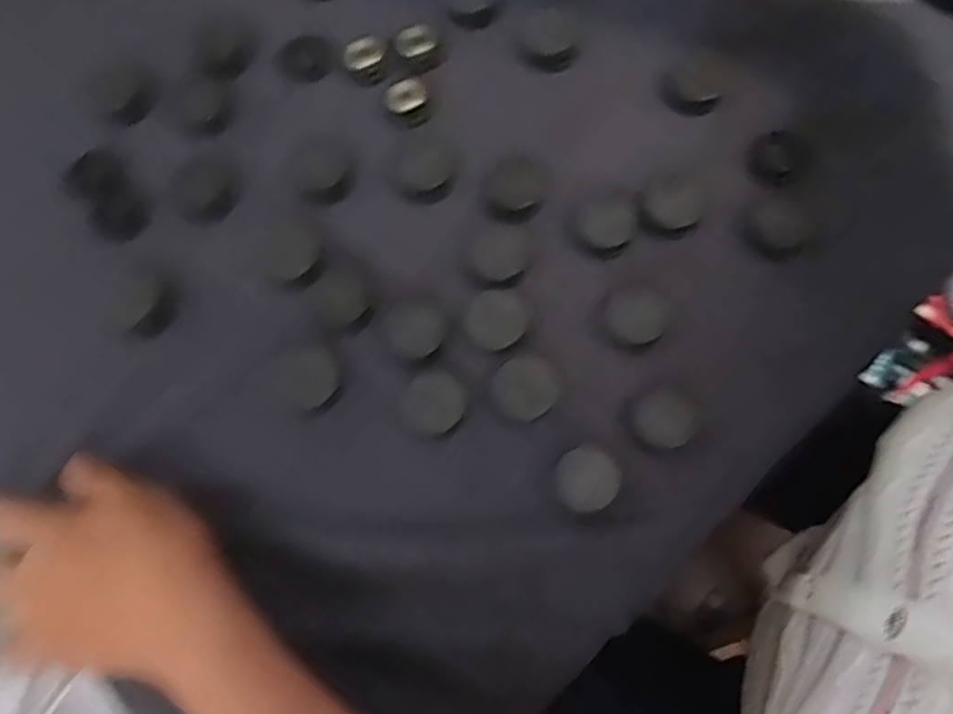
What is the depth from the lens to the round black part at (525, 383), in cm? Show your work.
Edge pixels: (490, 387), (561, 387)
True size parallel to the image plane: about 3.8 cm
Size in pixels = 561 - 490 = 71 px
Focal length: about 690 px
Depth = focal length * true size / size in pixels = 690 * 3.8 / 71 = 36.9 cm
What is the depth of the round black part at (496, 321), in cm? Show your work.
Edge pixels: (462, 321), (530, 321)
True size parallel to the image plane: about 3.7 cm
Size in pixels = 530 - 462 = 68 px
Depth = focal length * true size / size in pixels = 690 * 3.7 / 68 = 37.5 cm
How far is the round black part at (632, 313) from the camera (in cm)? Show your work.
Edge pixels: (600, 317), (672, 317)
True size parallel to the image plane: about 4.0 cm
Size in pixels = 672 - 600 = 72 px
Depth = focal length * true size / size in pixels = 690 * 4.0 / 72 = 38.3 cm
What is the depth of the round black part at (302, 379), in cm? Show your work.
Edge pixels: (271, 379), (342, 379)
True size parallel to the image plane: about 3.9 cm
Size in pixels = 342 - 271 = 71 px
Depth = focal length * true size / size in pixels = 690 * 3.9 / 71 = 37.9 cm
